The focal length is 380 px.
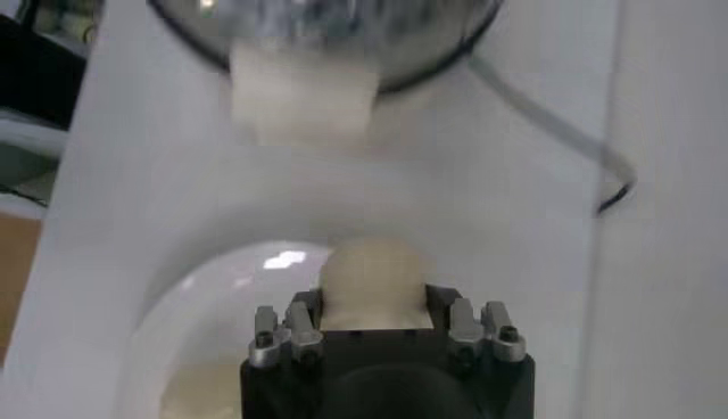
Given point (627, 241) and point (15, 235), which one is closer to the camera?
point (627, 241)

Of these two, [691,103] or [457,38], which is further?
[691,103]

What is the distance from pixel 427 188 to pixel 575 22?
296 mm

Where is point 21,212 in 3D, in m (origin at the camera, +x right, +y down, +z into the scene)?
(-0.824, -0.010, 0.885)

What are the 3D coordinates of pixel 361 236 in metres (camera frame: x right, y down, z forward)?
(-0.006, 0.022, 0.415)

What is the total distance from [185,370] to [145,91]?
0.969ft

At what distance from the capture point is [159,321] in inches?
14.09

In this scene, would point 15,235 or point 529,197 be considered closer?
point 529,197

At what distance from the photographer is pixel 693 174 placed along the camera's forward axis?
0.472 metres

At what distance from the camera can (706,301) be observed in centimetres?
45.7

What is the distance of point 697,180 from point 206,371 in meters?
0.623

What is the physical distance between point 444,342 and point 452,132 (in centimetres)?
32.8

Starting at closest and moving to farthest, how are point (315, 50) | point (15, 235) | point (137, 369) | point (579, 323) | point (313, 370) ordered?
point (313, 370), point (315, 50), point (137, 369), point (579, 323), point (15, 235)

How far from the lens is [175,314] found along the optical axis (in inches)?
14.25

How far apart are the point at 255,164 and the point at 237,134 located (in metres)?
0.038

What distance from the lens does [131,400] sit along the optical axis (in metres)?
0.351

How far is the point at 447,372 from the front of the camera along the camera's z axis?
13.8cm

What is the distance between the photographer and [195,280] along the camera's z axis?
36.4 cm

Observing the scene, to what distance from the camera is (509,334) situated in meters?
0.156

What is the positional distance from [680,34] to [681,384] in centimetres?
44.4

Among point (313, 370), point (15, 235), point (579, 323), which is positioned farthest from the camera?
point (15, 235)

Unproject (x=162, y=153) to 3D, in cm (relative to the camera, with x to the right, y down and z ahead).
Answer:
(-21.9, -6.7, 39.8)

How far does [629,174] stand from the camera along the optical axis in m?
0.462
